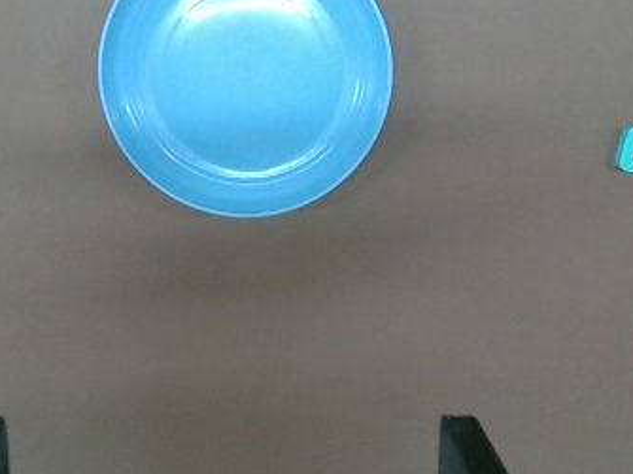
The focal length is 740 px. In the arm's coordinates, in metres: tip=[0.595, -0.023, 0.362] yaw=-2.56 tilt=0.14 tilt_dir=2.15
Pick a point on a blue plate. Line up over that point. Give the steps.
Blue plate: pixel (244, 68)
Going straight down, the gripper lands at: (257, 126)
Gap right in the picture ≈ -0.007 m
Gap up in the picture ≈ 0.040 m
Picture right, in the arm's axes = (cos(yaw), sin(yaw)) = (cos(-2.56), sin(-2.56)) = (-0.836, -0.549)
Picture up, in the arm's axes = (-sin(yaw), cos(yaw)) = (0.549, -0.836)
Move = gap right · picture right + gap up · picture up = -0.007 · (-0.836, -0.549) + 0.040 · (0.549, -0.836) = (0.028, -0.030) m
Goal = tip + move = (0.595, -0.023) + (0.028, -0.030) = (0.623, -0.053) m
Length of the move = √(0.028² + (-0.030)²) = 0.041 m
Lined up to begin with (within 0.02 m)? 0.041 ≥ 0.02, so no
